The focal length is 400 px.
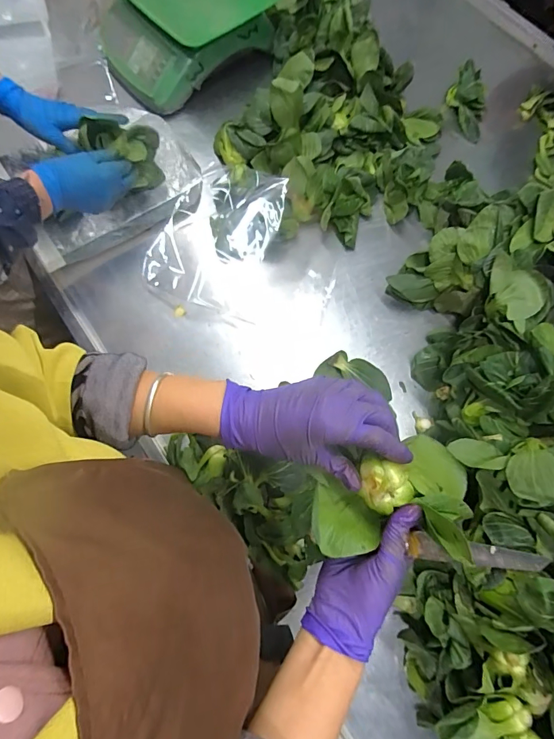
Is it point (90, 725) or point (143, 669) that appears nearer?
point (90, 725)

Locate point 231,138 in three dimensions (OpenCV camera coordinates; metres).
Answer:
(-0.077, -0.394, 0.691)

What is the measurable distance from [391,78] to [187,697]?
894 mm

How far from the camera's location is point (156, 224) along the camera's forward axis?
2.225ft

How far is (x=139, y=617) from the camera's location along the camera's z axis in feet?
0.648

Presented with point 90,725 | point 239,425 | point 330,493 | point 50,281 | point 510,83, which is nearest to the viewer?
point 90,725

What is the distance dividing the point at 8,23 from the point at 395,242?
2.867 feet

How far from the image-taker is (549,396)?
442 mm

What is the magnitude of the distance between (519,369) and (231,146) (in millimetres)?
572

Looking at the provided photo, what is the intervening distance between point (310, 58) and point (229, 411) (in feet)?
2.268

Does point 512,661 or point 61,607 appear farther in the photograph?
point 512,661

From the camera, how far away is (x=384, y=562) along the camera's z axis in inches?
14.08

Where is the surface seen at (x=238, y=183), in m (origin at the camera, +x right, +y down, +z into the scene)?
(-0.064, -0.309, 0.670)

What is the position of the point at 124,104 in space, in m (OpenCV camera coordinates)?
(-0.281, -0.491, 0.749)

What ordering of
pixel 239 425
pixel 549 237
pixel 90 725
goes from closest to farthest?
pixel 90 725
pixel 239 425
pixel 549 237

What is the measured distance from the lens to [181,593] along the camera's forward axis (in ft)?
0.771

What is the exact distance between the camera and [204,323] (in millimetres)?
644

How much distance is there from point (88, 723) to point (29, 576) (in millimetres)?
59

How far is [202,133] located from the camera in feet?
2.520

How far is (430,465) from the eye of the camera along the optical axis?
0.411m

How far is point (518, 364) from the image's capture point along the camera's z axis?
494 millimetres

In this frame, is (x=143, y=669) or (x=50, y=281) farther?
(x=50, y=281)

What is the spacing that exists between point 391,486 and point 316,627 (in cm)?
14.1
